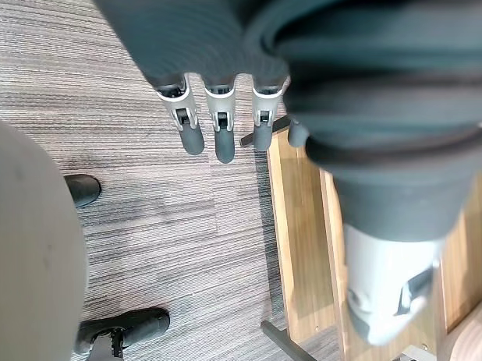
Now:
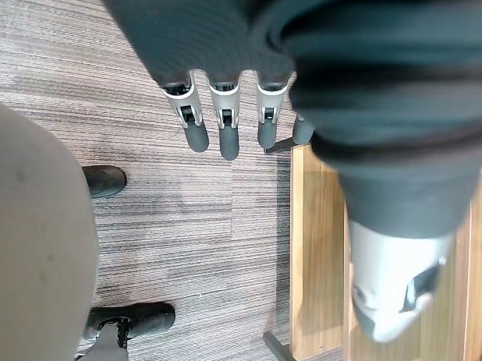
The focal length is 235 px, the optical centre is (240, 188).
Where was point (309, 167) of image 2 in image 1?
[285, 154]
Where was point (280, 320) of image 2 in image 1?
[275, 307]
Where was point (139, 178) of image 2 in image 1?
[114, 184]
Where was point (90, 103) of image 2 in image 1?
[53, 111]
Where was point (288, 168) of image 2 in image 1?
[265, 158]
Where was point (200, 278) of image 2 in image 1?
[190, 278]
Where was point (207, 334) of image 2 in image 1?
[204, 332]
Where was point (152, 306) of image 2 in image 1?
[145, 312]
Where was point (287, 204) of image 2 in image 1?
[268, 194]
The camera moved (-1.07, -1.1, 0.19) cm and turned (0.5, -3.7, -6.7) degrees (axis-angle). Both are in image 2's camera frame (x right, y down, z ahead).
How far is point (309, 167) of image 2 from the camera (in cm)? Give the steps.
In image 1: (285, 154)
Lens distortion: small
With the camera's turn undone = (285, 154) rotated by (-0.5, 3.7, 6.7) degrees = (304, 162)
Parallax in x = 304 - 309 = -5 px, too small to triangulate
Estimated depth: about 56.3 cm
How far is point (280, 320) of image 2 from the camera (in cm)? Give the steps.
In image 1: (275, 307)
Lens distortion: small
With the camera's turn undone = (275, 307) rotated by (-0.5, 3.7, 6.7) degrees = (276, 315)
Parallax in y = 315 - 320 = -5 px, too small to triangulate
Estimated depth: about 67.0 cm
